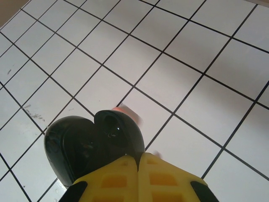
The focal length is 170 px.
Please verify whether the lens is less than 30 inches from the spot at (61, 41).
Yep.
In this image, is the spot at (145, 89) over 30 inches away from the camera?
Nope.
Find which of the spot at (118, 117) and the spot at (17, 181) lies farther from the camera.
The spot at (17, 181).
what depth is the opened black charging case at (95, 143) at
Round it. Say it as you would aloud.
Three inches.
Distance from camera: which is greater, the spot at (13, 27) or the spot at (206, 112)?
The spot at (13, 27).
